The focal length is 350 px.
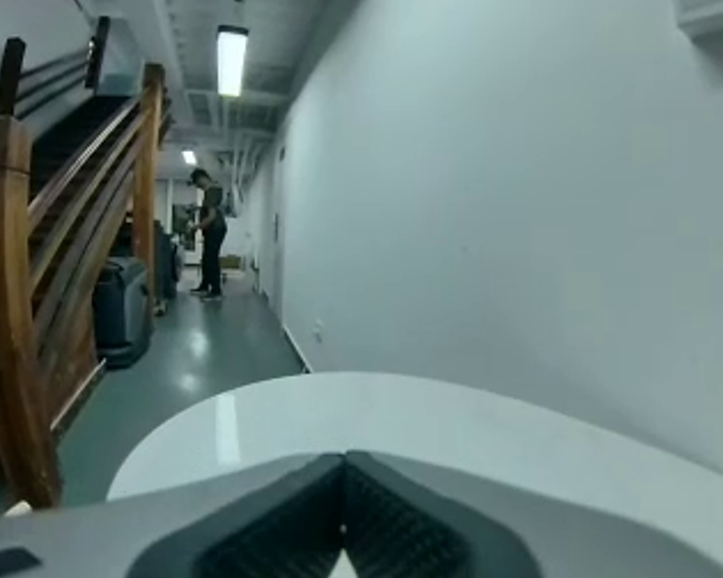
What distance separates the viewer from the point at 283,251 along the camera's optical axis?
3223 mm

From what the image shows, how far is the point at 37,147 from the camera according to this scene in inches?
96.05

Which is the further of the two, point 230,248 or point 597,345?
point 230,248

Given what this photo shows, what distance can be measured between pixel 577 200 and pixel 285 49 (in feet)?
9.888

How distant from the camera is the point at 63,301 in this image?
140.0cm

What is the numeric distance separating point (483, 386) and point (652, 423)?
1.202 feet

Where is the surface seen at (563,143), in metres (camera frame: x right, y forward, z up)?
(0.351, 0.528, 0.250)

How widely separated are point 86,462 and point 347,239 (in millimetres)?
1509

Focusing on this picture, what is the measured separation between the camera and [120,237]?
258.0 cm

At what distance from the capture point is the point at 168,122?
3223 millimetres

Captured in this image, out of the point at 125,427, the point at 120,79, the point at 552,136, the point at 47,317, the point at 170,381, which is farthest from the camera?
the point at 120,79

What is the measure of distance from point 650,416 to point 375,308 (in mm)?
956

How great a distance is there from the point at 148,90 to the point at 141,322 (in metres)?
1.905

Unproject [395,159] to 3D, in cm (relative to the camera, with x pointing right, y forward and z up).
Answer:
(11.7, 112.2, 43.6)

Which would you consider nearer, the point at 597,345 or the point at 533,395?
the point at 597,345

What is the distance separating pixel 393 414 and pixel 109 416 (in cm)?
176.3

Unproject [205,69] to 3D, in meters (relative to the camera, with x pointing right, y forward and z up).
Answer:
(-1.523, 2.880, 2.156)

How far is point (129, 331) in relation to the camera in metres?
2.116

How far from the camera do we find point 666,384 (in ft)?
1.223

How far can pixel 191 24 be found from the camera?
6.958 feet

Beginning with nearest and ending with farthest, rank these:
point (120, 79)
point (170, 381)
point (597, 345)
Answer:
point (597, 345) → point (170, 381) → point (120, 79)

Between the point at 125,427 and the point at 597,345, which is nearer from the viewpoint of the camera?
the point at 597,345

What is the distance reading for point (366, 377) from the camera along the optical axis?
585 mm
